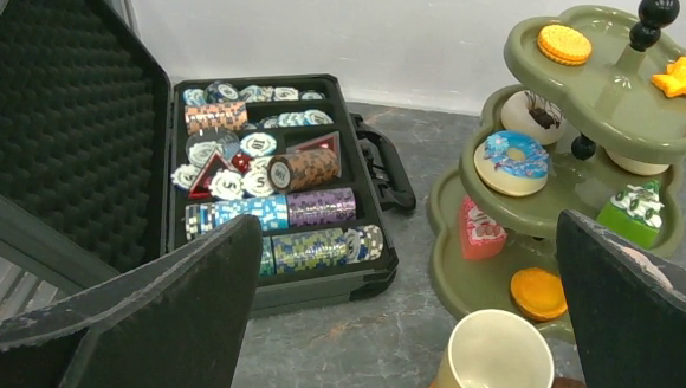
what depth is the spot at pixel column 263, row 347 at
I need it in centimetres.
49.1 centimetres
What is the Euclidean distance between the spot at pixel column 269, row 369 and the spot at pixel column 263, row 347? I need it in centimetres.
2.2 centimetres
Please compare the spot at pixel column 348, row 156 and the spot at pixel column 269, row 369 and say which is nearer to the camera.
The spot at pixel column 269, row 369
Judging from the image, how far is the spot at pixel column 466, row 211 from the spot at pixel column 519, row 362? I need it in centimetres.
20.3 centimetres
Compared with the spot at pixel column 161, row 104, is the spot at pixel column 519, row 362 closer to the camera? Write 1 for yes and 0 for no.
1
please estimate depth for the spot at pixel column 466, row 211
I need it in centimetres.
57.1 centimetres
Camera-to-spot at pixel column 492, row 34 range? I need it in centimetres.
68.9 centimetres
